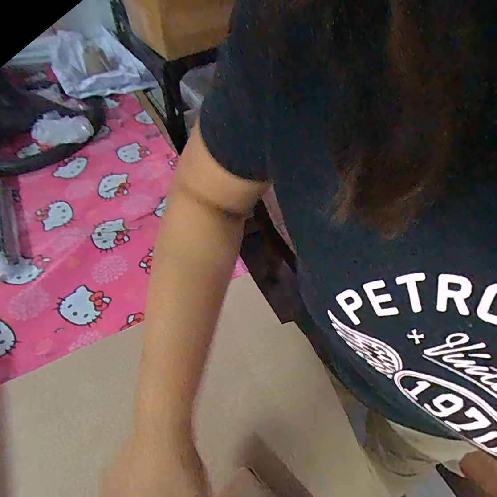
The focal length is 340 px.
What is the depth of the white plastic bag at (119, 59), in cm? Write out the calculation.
Edge pixels: (53, 72), (150, 72)
Actual size ≈ 29.8 cm
Size in pixels = 150 - 53 = 97 px
Distance = focal length · actual size / size in pixels = 340 · 29.8 / 97 = 104.5 cm
